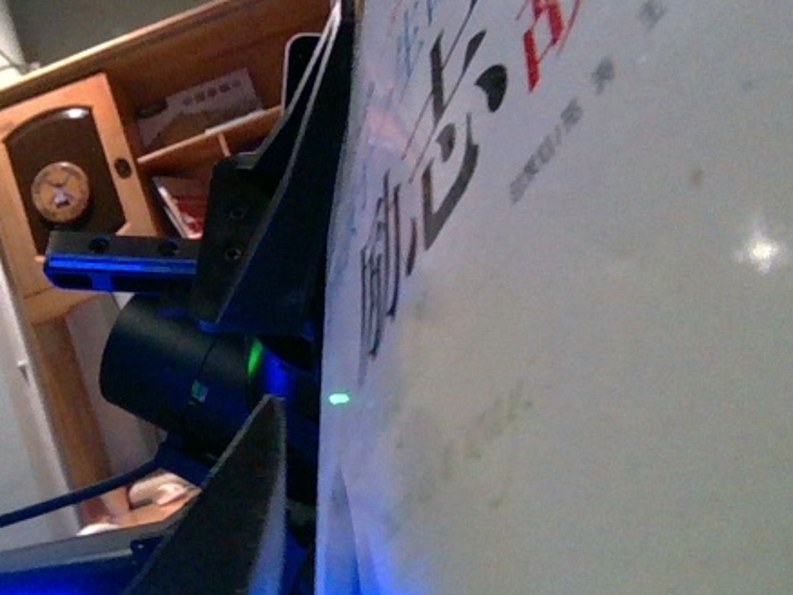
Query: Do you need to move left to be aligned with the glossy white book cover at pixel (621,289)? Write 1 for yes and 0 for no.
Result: 0
